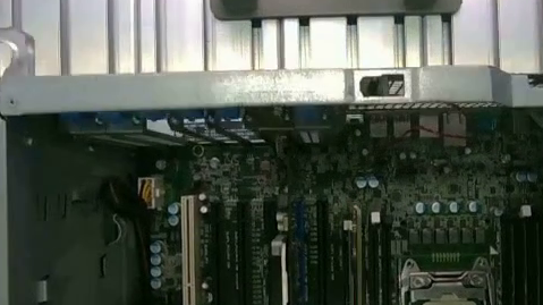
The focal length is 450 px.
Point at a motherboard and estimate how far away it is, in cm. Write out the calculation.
Pixel: (302, 229)
Endpoints: (150, 272), (520, 237)
Apparent size = sqrt((520 - 150)^2 + (272 - 237)^2) = 372 px
Real size ≈ 28.8 cm
Distance = focal length * real size / apparent size = 450 * 28.8 / 372 = 34.8 cm
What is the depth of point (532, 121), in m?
0.356
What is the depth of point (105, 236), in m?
0.296
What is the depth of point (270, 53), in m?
0.373
